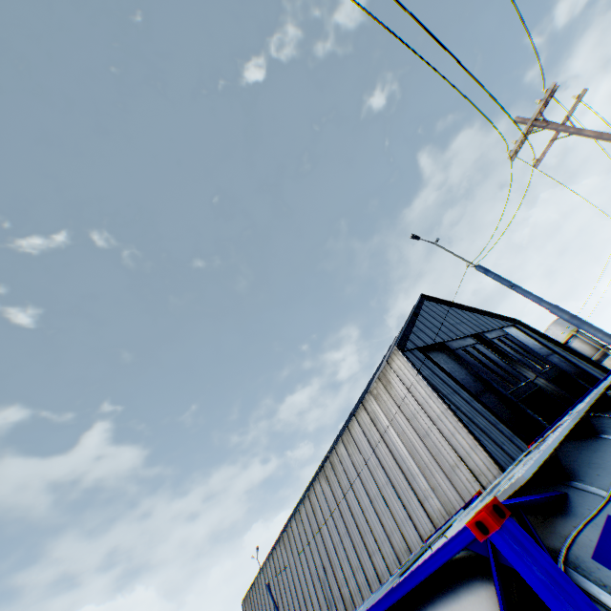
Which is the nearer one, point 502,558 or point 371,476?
point 502,558

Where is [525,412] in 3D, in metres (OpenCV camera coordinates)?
(14.90, 7.27, 20.69)

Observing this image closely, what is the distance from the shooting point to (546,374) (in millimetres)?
25375

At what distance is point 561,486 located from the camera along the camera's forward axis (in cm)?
328

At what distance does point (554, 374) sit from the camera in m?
25.9

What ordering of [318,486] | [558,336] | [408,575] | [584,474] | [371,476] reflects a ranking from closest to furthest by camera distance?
[408,575] → [584,474] → [371,476] → [318,486] → [558,336]

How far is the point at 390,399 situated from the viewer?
2088cm

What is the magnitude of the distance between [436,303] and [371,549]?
22152 mm

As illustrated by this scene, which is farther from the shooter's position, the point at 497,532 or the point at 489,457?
the point at 489,457

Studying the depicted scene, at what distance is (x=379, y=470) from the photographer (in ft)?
69.9

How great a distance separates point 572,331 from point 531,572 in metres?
67.7

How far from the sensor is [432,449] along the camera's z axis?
17.6 meters

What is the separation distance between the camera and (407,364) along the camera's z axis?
19.8 metres

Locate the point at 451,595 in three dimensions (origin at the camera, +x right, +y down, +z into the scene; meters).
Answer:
(1.27, 2.54, 2.67)

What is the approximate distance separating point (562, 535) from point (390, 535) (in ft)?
71.8

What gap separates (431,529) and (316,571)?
15.8 m

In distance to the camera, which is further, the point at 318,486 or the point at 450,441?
the point at 318,486

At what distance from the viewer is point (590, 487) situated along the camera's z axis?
10.6 feet

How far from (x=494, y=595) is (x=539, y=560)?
0.67 metres

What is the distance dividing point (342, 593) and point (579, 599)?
30139mm

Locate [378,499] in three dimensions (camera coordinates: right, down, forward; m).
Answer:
(5.06, 13.46, 21.17)

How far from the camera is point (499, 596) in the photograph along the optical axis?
2184 mm

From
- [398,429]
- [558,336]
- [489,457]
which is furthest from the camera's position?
[558,336]
